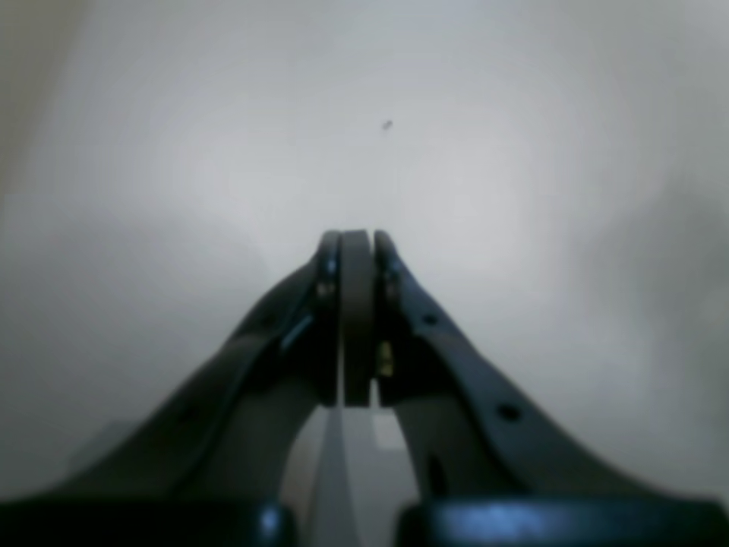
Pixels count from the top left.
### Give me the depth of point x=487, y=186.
Around 5.8 inches.

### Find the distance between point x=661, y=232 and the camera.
Around 5.8 inches.

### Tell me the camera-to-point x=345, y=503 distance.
Around 5.3 inches.

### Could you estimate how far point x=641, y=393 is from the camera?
Around 5.5 inches.

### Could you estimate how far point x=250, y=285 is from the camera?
Around 5.6 inches.

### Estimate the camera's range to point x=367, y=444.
Around 5.4 inches.

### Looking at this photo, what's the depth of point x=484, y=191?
Around 5.8 inches.

